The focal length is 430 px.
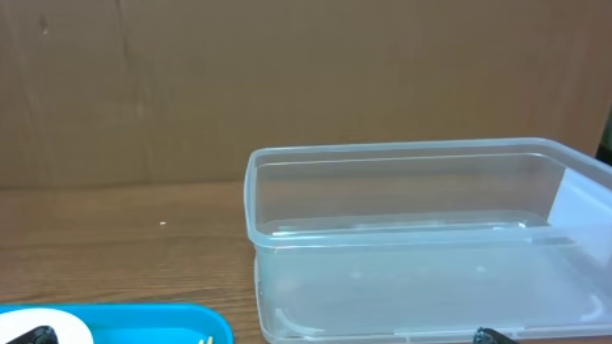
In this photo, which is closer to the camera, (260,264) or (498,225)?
(260,264)

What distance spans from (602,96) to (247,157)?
506 millimetres

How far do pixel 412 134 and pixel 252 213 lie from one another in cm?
38.6

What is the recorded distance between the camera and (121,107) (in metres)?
0.57

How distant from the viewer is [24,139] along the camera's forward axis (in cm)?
57.2

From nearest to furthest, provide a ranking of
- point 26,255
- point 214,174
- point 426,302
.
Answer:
point 426,302
point 26,255
point 214,174

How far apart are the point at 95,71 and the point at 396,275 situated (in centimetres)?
46.8

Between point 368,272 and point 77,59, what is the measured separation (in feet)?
1.54

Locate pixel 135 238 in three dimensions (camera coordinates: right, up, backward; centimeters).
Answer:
(-20.0, -7.8, -47.8)

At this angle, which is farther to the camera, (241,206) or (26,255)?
(241,206)

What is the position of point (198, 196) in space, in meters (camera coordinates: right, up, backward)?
(-0.151, -0.035, -0.584)

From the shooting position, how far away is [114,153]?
59.6 cm

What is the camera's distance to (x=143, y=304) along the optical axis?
347mm

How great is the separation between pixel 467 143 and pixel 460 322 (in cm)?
19.9

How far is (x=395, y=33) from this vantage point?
57.3cm

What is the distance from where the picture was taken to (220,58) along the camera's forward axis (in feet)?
1.84

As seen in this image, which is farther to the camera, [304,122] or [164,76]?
[304,122]

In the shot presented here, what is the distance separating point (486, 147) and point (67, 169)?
0.56m

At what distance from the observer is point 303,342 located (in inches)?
12.99

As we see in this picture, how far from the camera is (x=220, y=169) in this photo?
626mm

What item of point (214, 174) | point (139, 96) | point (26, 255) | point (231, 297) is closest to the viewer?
point (231, 297)

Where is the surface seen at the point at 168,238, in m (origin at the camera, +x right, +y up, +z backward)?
(-0.160, -0.078, -0.479)

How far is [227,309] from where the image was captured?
0.37 meters
